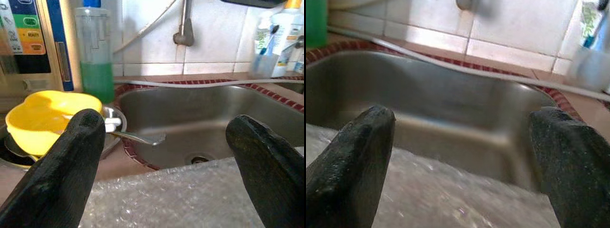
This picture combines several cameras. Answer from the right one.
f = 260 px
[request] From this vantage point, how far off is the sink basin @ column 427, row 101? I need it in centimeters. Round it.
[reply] 52 centimeters.
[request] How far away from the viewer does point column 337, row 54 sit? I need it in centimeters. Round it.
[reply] 44 centimeters.
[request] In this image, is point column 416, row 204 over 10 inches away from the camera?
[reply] Nope.
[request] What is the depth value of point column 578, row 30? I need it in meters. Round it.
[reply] 0.53 meters.
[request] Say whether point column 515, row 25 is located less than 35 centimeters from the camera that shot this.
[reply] Nope.
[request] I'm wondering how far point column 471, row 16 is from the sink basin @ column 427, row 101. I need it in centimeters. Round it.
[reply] 20 centimeters.
